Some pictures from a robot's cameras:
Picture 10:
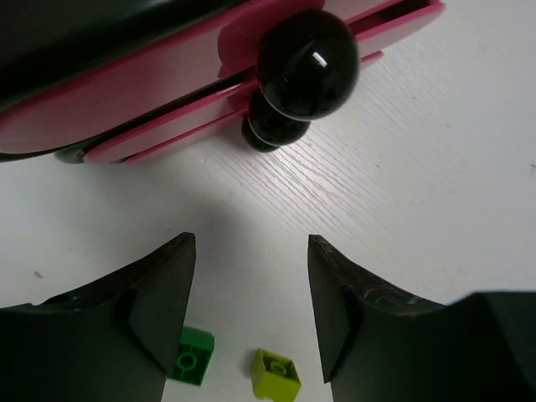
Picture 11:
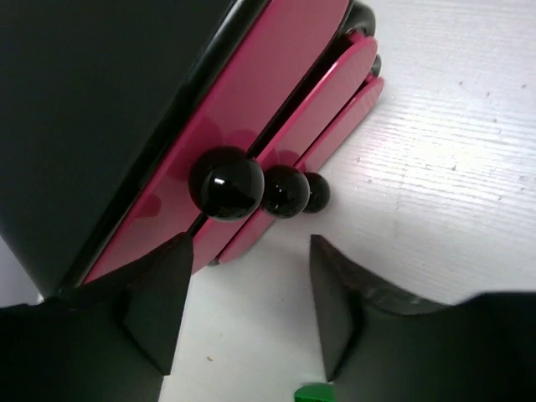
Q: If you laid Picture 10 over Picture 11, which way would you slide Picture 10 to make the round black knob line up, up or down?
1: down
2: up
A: 1: down
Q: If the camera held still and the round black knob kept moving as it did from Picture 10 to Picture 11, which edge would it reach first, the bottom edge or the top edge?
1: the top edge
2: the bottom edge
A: 2: the bottom edge
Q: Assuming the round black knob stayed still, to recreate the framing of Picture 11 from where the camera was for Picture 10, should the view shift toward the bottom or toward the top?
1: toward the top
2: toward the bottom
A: 1: toward the top
